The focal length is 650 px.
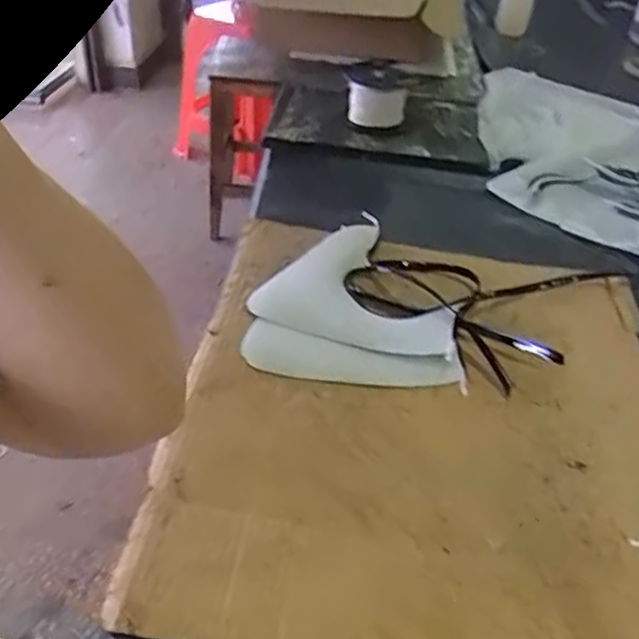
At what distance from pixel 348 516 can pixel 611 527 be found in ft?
0.544

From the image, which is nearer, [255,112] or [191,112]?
[255,112]

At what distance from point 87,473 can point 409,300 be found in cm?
89.8

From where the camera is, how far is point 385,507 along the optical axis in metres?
0.405

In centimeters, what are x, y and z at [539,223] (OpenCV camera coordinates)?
(24.1, -10.5, 71.2)

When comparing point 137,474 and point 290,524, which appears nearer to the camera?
point 290,524

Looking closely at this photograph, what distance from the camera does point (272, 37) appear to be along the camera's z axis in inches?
64.46

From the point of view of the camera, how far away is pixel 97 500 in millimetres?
1213

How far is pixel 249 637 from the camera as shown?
0.334 metres

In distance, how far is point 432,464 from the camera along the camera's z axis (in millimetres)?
434

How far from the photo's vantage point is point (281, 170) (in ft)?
2.473

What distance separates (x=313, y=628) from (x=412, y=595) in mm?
59

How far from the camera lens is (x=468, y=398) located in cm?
49.0

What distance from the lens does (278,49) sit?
63.73 inches

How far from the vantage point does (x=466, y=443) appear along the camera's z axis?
0.454 meters

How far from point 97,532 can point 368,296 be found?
0.869 m

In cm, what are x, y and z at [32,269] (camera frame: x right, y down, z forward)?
(-7.5, -1.3, 16.9)

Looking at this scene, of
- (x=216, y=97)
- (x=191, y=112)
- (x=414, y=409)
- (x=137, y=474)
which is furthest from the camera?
(x=191, y=112)

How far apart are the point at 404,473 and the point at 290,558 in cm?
9.7

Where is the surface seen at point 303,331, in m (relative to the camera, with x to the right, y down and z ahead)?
(-0.013, 0.009, 0.519)

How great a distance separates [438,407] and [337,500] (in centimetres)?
11.8

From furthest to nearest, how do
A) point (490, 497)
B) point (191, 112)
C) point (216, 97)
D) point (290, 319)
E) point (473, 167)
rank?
point (191, 112) → point (216, 97) → point (473, 167) → point (290, 319) → point (490, 497)

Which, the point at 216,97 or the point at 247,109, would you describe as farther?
the point at 247,109
